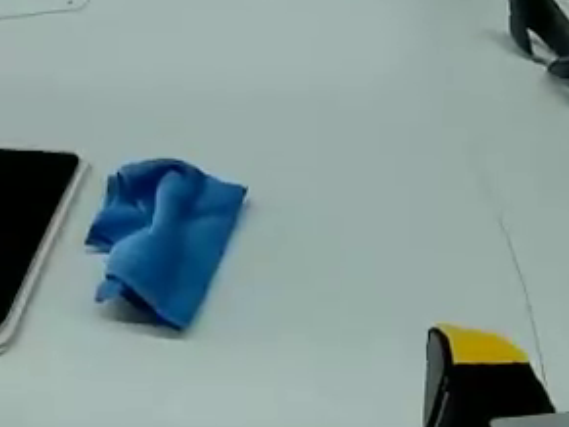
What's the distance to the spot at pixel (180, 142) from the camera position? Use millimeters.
It's roughly 306 mm from the lens.
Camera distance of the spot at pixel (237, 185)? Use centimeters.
Estimated at 26.4 cm.
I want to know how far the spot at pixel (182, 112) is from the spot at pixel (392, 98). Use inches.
It's about 7.6 in.
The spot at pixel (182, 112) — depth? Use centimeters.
The spot at pixel (182, 112) sits about 33.0 cm away.
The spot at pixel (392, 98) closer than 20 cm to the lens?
Nope.
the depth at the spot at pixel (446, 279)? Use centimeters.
Somewhere near 24.9 cm.
